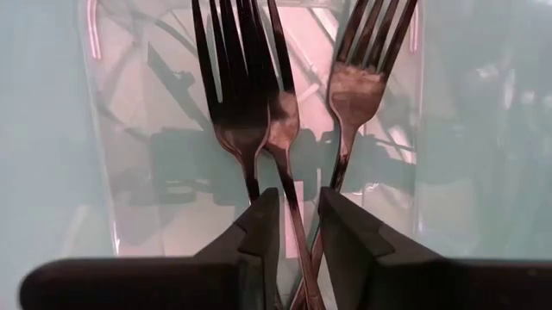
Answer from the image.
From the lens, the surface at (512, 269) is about 1.4 in away.
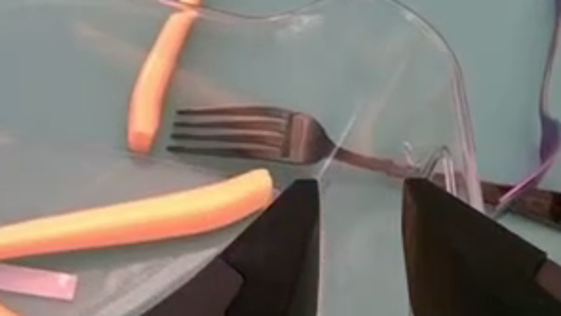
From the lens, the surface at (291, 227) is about 3.3 in away.
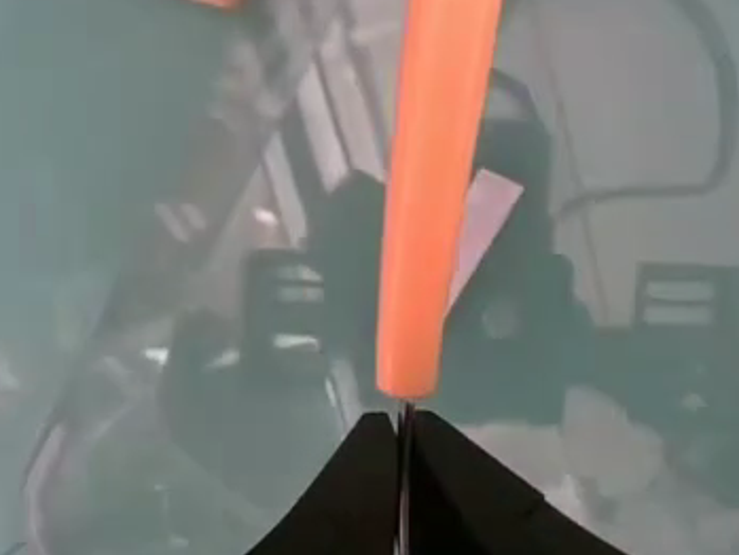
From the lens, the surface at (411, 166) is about 3.4 in away.
